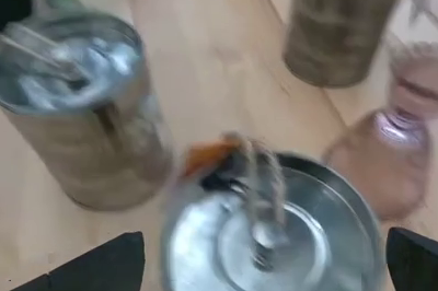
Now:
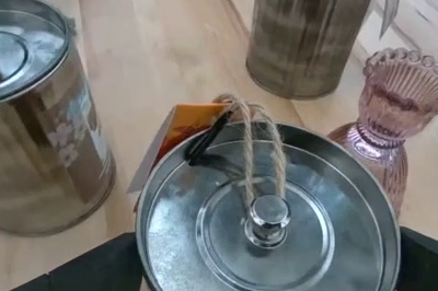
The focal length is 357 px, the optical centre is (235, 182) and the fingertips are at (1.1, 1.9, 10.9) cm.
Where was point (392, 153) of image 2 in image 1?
[417, 135]
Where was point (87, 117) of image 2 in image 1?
[154, 113]
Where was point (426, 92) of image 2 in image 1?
out of view
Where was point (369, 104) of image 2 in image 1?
[393, 93]
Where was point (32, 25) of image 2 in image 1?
[109, 37]
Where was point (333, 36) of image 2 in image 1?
[363, 29]
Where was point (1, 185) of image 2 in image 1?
[85, 169]
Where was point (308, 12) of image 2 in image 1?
[340, 8]
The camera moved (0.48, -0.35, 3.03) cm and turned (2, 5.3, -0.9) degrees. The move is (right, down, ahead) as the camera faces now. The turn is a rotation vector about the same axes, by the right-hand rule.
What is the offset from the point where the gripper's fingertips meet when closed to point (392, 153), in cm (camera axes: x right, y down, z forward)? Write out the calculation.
In image 1: (417, 135)
Lens distortion: small
With the camera's turn undone = (417, 135) rotated by (-2, -5.3, 0.9) degrees = (377, 152)
Parallax in x = 377 - 392 = -15 px
Pixels from centre = 377 - 235 = 142 px
Depth = (focal length · move right - pixels from centre · move ahead) / parallax = (357 · 0.48 - 142 · 3.03) / (-15) = (171.36 - 430.26) / (-15) = -258.9 / (-15) = 17.3 cm
Right of the camera = (x - centre x) · depth / focal length = (392 - 235) · 17.3 / 357 = 7.6 cm
Down from the camera = (y - centre y) · depth / focal length = (153 - 182) · 17.3 / 357 = -1.4 cm
From the fingertips = (right, down, depth) - fingertips = (7.6, -1.4, 17.3) - (1.1, 1.9, 10.9) = (6.5, -3.3, 6.4) cm
Is that point where the fingertips would close? no
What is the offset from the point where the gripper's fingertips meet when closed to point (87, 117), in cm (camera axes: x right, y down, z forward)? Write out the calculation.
In image 1: (154, 113)
Lens distortion: small
With the camera's turn undone = (154, 113) rotated by (-2, -5.3, 0.9) degrees = (120, 123)
Parallax in x = 120 - 87 = 33 px
Pixels from centre = 120 - 235 = -115 px
Depth = (focal length · move right - pixels from centre · move ahead) / parallax = (357 · 0.48 - (-115) · 3.03) / 33 = (171.36 - (-348.45)) / 33 = 519.81 / 33 = 15.8 cm
Right of the camera = (x - centre x) · depth / focal length = (87 - 235) · 15.8 / 357 = -6.6 cm
Down from the camera = (y - centre y) · depth / focal length = (117 - 182) · 15.8 / 357 = -2.9 cm
From the fingertips = (right, down, depth) - fingertips = (-6.6, -2.9, 15.8) - (1.1, 1.9, 10.9) = (-7.7, -4.8, 4.9) cm
Is that point where the fingertips would close? no
